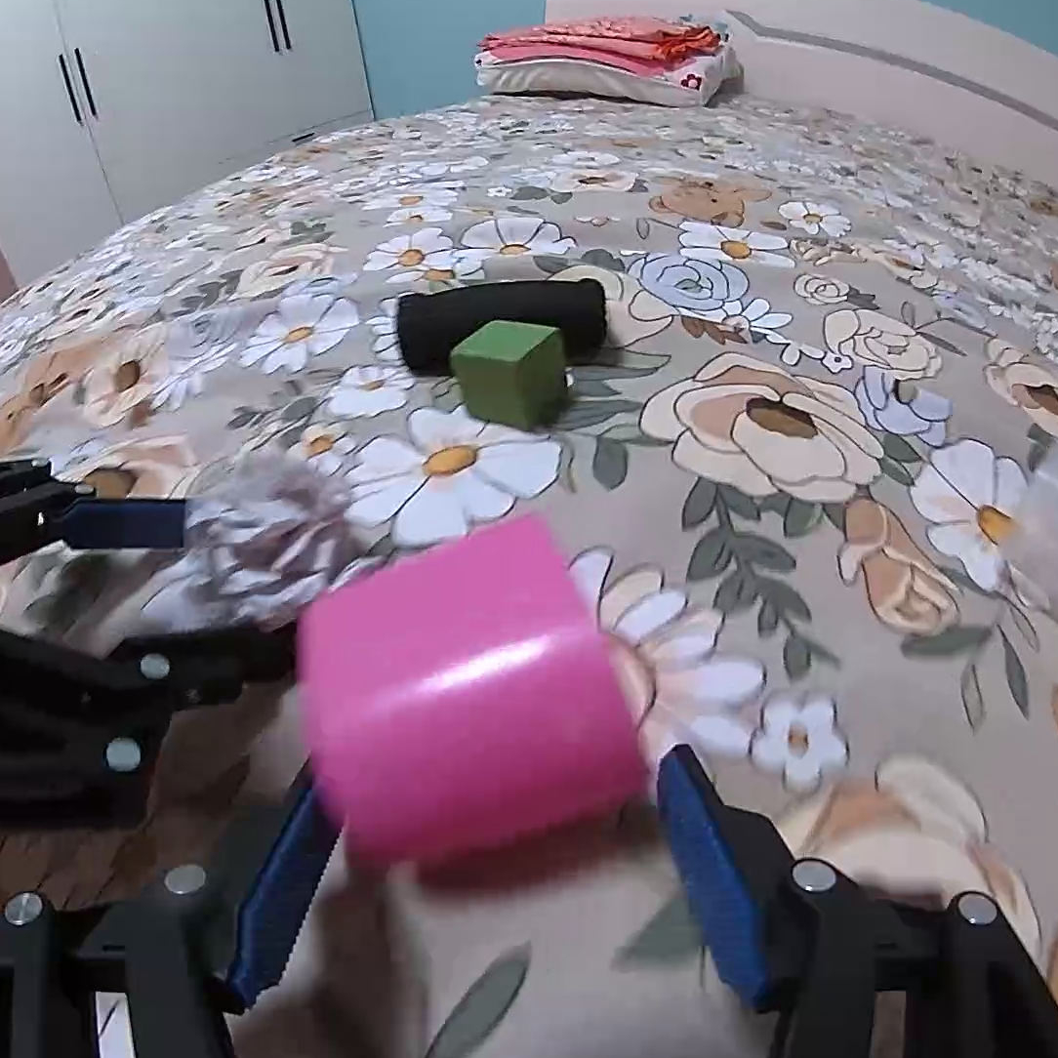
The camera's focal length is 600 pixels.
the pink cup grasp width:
5.2 centimeters
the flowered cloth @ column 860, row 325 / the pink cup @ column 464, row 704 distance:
28.3 centimeters
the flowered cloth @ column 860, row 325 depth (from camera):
23.8 centimeters
